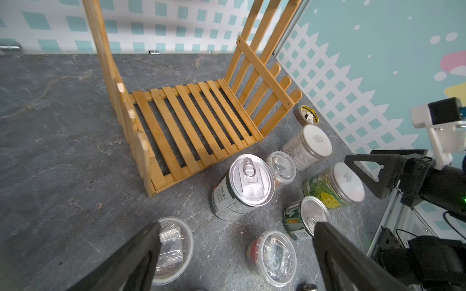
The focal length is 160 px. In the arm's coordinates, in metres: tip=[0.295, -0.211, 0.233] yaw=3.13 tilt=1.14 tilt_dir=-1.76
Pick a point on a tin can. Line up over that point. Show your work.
Tin can: at (243, 191)
Going straight down, the gripper lands at: (192, 252)
Gap right in the picture ≈ 0.053 m
Gap up in the picture ≈ 0.066 m
Picture right, in the arm's axes = (cos(yaw), sin(yaw)) = (cos(3.13), sin(3.13)) = (-1.000, 0.012)
Picture up, in the arm's axes = (-sin(yaw), cos(yaw)) = (-0.012, -1.000)
Move = gap right · picture right + gap up · picture up = 0.053 · (-1.000, 0.012) + 0.066 · (-0.012, -1.000) = (-0.054, -0.065) m
Target = tip + move = (0.295, -0.211) + (-0.054, -0.065) = (0.241, -0.276) m
Distance to move = √((-0.054)² + (-0.065)²) = 0.085 m
Lined up before moving (within 0.02 m)? 0.085 ≥ 0.02, so no
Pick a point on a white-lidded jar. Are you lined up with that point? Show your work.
White-lidded jar: at (308, 148)
Going straight down, the gripper lands at: (192, 252)
Gap right in the picture ≈ 0.227 m
Gap up in the picture ≈ 0.190 m
Picture right, in the arm's axes = (cos(yaw), sin(yaw)) = (cos(3.13), sin(3.13)) = (-1.000, 0.012)
Picture up, in the arm's axes = (-sin(yaw), cos(yaw)) = (-0.012, -1.000)
Move = gap right · picture right + gap up · picture up = 0.227 · (-1.000, 0.012) + 0.190 · (-0.012, -1.000) = (-0.229, -0.187) m
Target = tip + move = (0.295, -0.211) + (-0.229, -0.187) = (0.066, -0.398) m
Distance to move = √((-0.229)² + (-0.187)²) = 0.296 m
Lined up (within 0.02 m)? 0.296 ≥ 0.02, so no
